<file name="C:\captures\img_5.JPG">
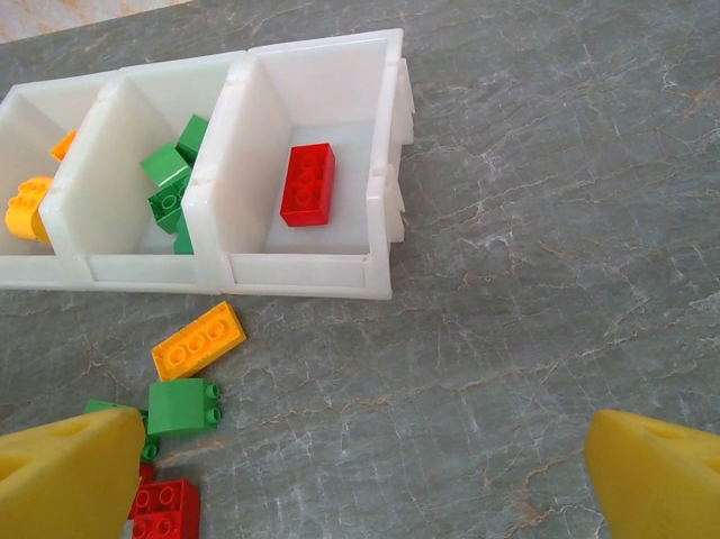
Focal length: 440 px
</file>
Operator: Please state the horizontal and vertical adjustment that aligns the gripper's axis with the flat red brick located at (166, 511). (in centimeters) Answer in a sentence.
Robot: Lining the jaws up with the flat red brick located at (166, 511) requires a translation of 11.5 cm to the left and 16.7 cm down.
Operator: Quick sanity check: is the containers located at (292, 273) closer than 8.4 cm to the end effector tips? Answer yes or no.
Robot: no
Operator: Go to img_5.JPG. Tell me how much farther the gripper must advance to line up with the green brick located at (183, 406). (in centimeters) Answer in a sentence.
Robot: Moving straight along its axis, the tool tip reaches the level of the green brick located at (183, 406) after 14.0 cm.
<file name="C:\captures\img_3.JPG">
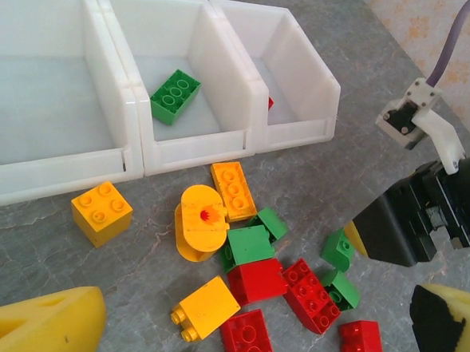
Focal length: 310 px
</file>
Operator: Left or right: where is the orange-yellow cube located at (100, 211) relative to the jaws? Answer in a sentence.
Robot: The orange-yellow cube located at (100, 211) lies to the gripper's left.
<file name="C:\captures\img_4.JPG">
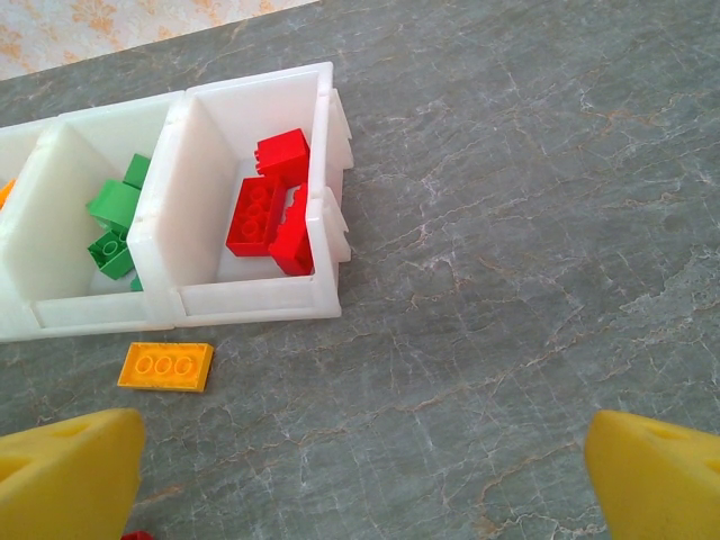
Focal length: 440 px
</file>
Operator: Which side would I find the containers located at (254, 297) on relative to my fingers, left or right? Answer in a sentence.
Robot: To bring the tool in line with the containers located at (254, 297), nudge it left.
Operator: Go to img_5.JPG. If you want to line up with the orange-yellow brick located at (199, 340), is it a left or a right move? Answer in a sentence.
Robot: To grasp the orange-yellow brick located at (199, 340), the jaws have to slide left.
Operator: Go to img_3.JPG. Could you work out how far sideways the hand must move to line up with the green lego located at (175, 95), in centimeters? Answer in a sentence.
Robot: To line the gripper up with the green lego located at (175, 95), it needs to move 8.9 cm to the left.
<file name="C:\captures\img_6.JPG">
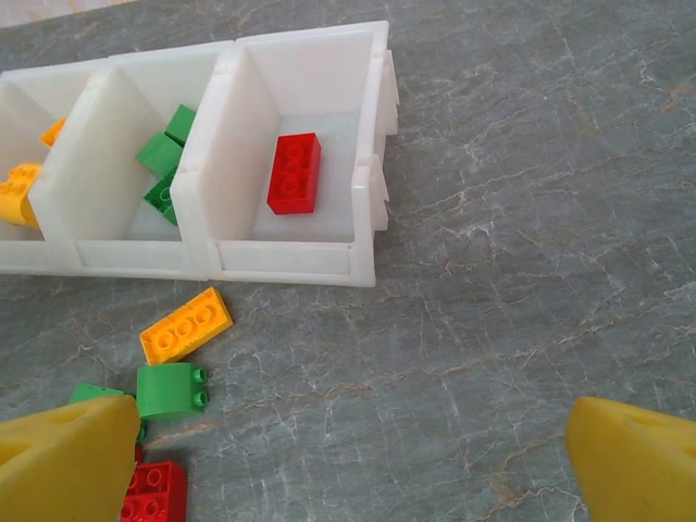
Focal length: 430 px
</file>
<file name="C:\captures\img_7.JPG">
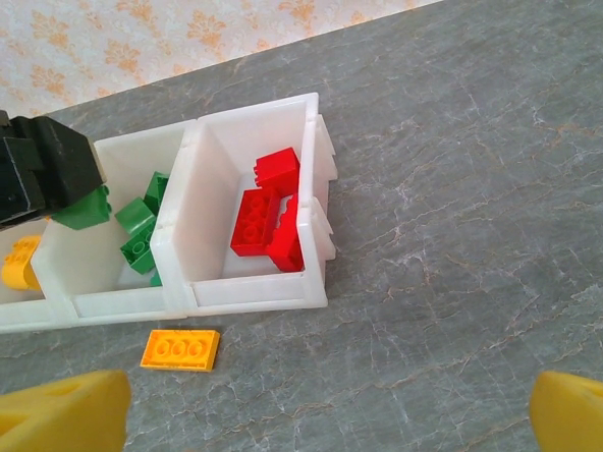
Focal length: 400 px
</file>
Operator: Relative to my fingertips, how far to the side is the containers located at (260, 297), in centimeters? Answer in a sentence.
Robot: The left-right offset of the containers located at (260, 297) with respect to the end effector is 5.3 cm to the left.
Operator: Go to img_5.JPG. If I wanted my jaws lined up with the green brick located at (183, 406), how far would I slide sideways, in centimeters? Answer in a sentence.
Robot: Measured sideways from the fingers, the position of the green brick located at (183, 406) is 11.4 cm to the left.
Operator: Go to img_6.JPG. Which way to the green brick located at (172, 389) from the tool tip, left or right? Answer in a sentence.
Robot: For alignment with the green brick located at (172, 389), the direction of travel is left.
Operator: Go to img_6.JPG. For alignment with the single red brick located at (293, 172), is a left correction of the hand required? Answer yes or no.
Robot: yes
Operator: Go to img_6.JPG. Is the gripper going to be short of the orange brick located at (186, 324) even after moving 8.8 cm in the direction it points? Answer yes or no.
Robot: yes
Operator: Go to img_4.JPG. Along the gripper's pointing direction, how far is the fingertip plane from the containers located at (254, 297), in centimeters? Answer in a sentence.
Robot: Projected onto the approach axis, the distance from the fingertips to the containers located at (254, 297) comes to 17.4 cm.
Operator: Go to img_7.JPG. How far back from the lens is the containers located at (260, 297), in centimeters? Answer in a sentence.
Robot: Relative to the camera, the containers located at (260, 297) sit at a depth of 30.1 cm.
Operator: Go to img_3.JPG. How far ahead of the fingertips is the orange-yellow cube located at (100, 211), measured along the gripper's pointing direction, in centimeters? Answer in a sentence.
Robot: Depth-wise, along the approach, the orange-yellow cube located at (100, 211) lies in front of the fingers by 13.0 cm.
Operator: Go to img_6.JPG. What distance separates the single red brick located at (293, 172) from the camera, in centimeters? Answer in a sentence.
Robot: From the lens, the single red brick located at (293, 172) is about 32.8 cm away.
